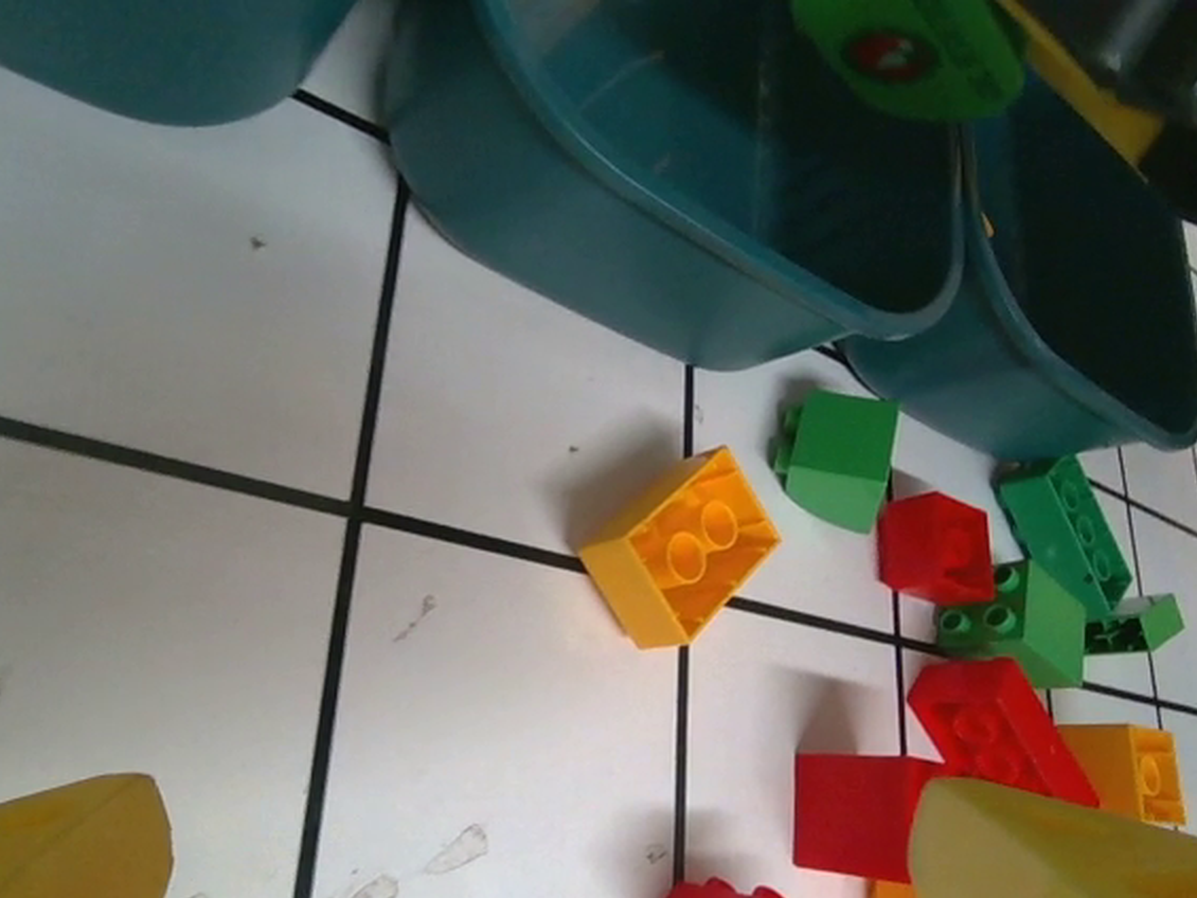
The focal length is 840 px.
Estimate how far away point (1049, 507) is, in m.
0.328
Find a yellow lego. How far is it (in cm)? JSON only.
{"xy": [685, 545], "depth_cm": 21.6}
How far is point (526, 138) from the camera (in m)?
0.169
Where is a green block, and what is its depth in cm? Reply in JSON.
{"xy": [835, 443], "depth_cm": 26.0}
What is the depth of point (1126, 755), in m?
0.278
